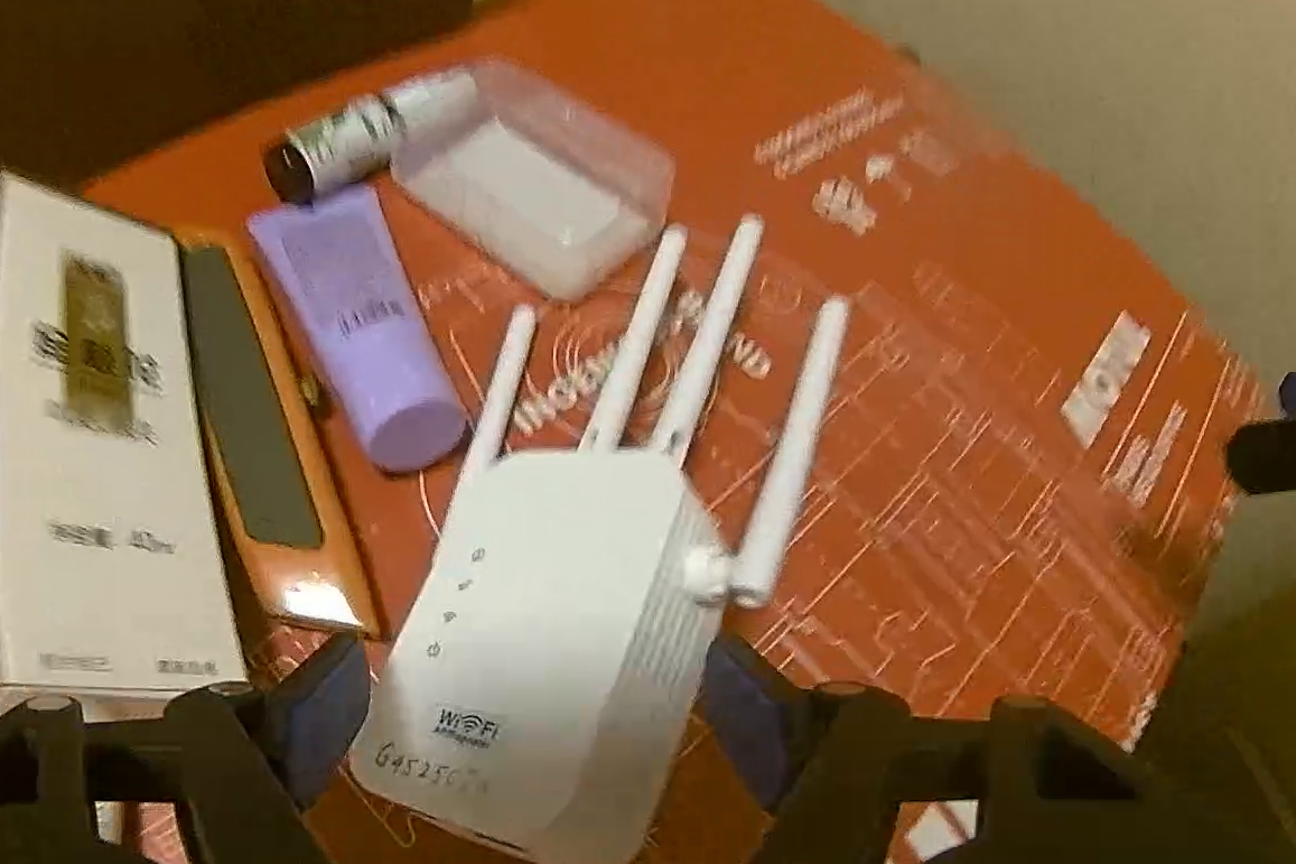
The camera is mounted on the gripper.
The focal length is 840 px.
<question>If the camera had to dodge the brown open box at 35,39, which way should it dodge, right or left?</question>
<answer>right</answer>
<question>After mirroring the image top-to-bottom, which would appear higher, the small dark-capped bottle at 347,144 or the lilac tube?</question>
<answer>the lilac tube</answer>
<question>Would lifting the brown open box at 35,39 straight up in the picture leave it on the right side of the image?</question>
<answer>no</answer>
